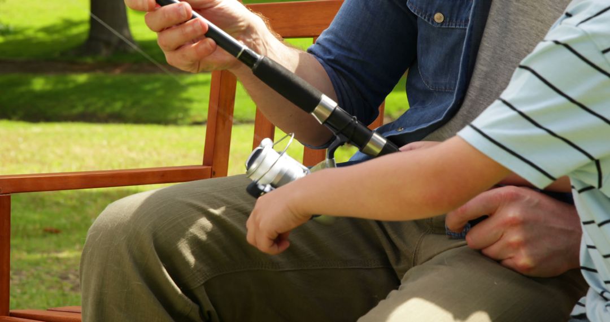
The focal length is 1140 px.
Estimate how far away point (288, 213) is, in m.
1.022
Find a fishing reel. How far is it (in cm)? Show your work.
Pixel: (278, 170)
Edge pixels: (248, 157), (334, 218)
Size in pixels = sqrt((334 - 248)^2 + (218 - 157)^2) = 105 px
Real size ≈ 10.5 cm
Depth = focal length * real size / size in pixels = 1140 * 10.5 / 105 = 114.0 cm
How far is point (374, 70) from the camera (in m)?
1.399
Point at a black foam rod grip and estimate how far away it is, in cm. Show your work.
Pixel: (287, 84)
Edge pixels: (256, 62), (317, 104)
Size in pixels = sqrt((317 - 256)^2 + (104 - 62)^2) = 74 px
Real size ≈ 7.5 cm
Depth = focal length * real size / size in pixels = 1140 * 7.5 / 74 = 115.5 cm
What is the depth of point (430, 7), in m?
1.297
